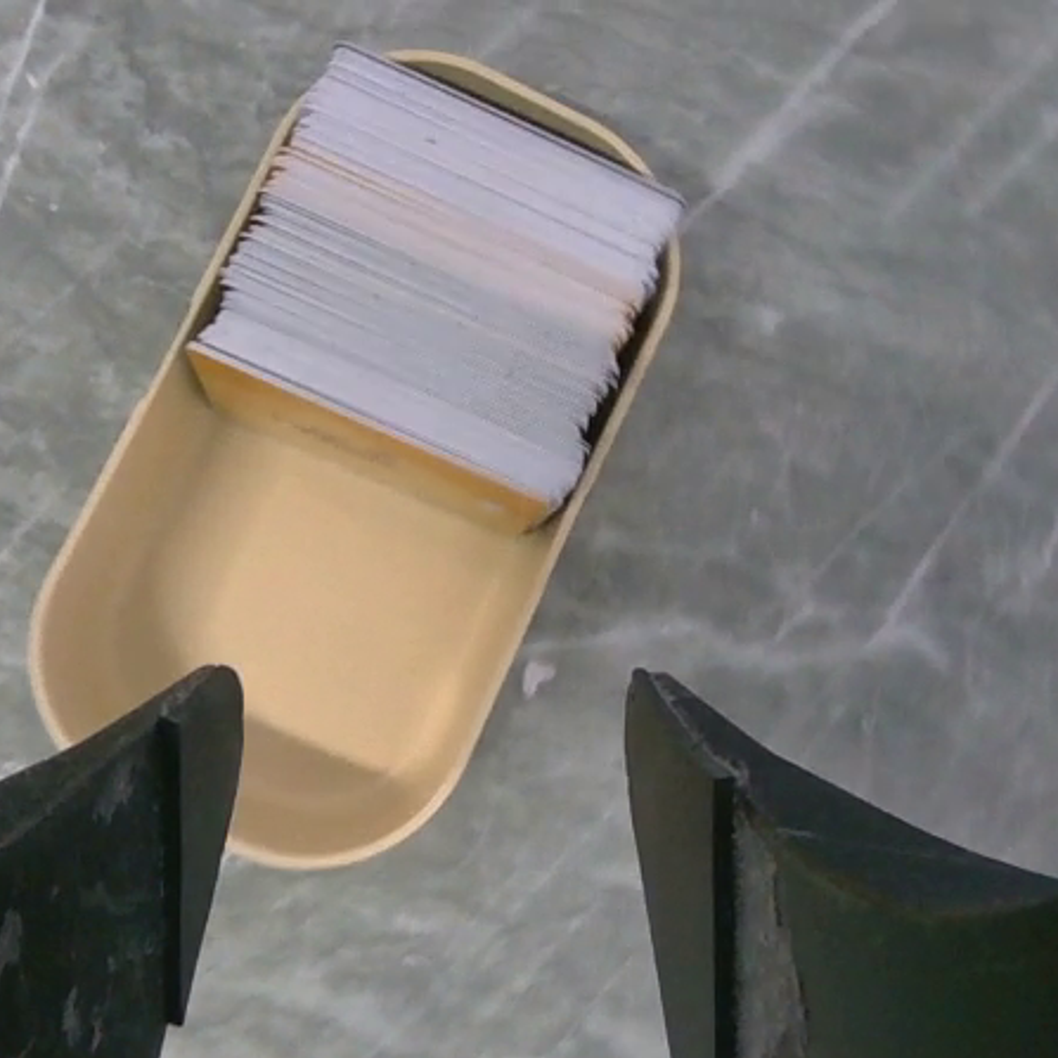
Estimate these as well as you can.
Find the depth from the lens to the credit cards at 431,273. 0.224 metres
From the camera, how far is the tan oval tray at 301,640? 0.269 metres
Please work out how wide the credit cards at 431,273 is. 0.084 metres
